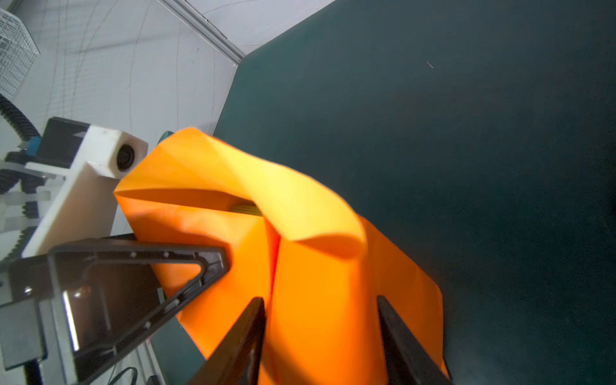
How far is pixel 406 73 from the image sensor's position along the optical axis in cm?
26.3

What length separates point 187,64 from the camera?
1.955 ft

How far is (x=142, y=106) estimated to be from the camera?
535 mm

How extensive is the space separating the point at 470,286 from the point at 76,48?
0.76 meters

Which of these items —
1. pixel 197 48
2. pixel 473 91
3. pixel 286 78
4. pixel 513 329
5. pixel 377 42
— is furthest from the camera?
pixel 197 48

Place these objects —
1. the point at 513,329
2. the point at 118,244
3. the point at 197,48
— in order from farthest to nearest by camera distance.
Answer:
the point at 197,48, the point at 513,329, the point at 118,244

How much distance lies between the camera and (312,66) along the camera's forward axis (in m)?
0.40

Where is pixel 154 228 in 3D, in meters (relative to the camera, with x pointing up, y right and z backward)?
(-0.025, -0.103, -0.136)

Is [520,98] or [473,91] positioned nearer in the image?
[520,98]

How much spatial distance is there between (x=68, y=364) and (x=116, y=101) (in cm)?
59.1

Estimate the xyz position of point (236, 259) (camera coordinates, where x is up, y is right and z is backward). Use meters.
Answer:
(-0.045, -0.052, -0.138)

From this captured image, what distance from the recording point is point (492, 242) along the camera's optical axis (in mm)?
164

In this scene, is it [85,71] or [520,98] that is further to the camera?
[85,71]

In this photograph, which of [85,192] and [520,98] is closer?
[85,192]

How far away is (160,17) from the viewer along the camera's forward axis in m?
0.54

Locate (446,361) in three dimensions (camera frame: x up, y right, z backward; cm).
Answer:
(-12.2, 9.6, -15.9)

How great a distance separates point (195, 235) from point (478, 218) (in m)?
0.21

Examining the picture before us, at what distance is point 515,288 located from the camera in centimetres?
14.9

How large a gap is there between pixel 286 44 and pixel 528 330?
58.5 centimetres

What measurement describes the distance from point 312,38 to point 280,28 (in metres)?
0.16

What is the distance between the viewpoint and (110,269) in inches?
4.65

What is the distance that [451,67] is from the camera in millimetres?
229

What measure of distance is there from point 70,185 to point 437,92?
308 mm
